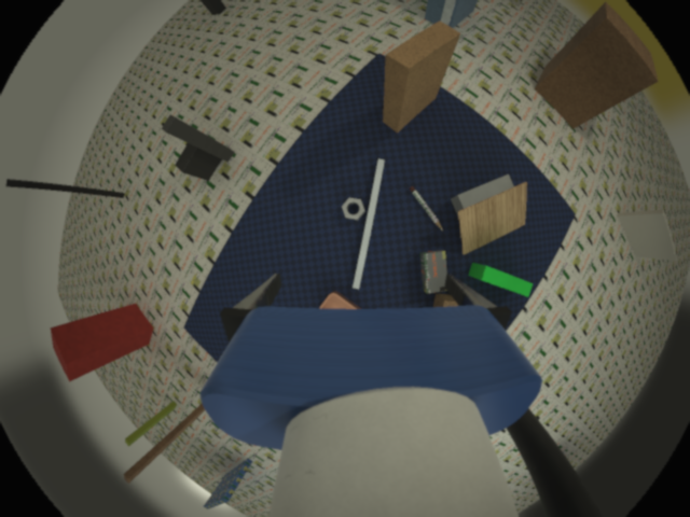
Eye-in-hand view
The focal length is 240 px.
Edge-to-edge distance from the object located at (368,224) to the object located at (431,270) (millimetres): 103
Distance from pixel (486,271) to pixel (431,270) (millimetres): 105
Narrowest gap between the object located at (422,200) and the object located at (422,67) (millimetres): 121
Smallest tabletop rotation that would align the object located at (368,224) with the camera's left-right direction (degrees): 79
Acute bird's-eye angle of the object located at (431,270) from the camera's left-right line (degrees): 83
